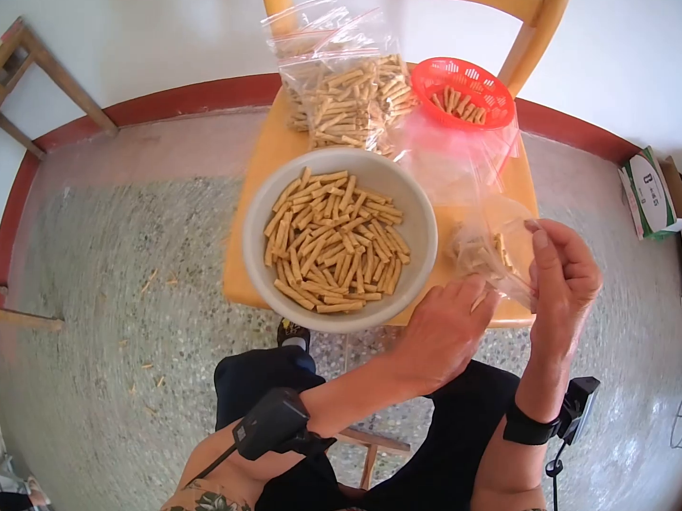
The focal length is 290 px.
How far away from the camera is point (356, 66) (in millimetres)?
318

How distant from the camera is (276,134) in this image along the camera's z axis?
39.2 cm

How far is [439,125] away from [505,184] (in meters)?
0.13

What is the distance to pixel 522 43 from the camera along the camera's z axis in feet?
0.95

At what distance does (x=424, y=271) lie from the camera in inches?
10.54

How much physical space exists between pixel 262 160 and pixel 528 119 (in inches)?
39.51

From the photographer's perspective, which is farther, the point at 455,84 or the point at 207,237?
the point at 207,237

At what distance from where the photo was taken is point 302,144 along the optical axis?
0.39 meters

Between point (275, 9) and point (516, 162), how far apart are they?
0.41m

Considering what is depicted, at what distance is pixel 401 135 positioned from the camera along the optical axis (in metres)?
0.38

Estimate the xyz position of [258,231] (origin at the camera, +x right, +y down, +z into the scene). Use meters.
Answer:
(-0.088, -0.026, 0.301)

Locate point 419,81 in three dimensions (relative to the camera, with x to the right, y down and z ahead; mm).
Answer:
(115, -256, 364)

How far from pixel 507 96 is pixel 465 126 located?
3.72 inches

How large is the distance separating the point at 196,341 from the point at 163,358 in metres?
0.13

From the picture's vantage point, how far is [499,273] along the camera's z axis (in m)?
0.28

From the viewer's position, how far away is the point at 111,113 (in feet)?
2.79

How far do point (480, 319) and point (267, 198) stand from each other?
24.4 centimetres

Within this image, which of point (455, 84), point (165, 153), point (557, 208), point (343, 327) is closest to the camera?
point (343, 327)

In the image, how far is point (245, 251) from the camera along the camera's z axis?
277mm

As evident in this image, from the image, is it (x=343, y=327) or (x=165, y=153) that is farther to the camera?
(x=165, y=153)

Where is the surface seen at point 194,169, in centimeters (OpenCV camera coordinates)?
(-48.6, -28.2, 85.1)

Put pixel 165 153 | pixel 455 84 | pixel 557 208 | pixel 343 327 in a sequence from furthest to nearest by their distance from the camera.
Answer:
pixel 165 153 → pixel 557 208 → pixel 455 84 → pixel 343 327

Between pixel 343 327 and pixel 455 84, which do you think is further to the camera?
pixel 455 84
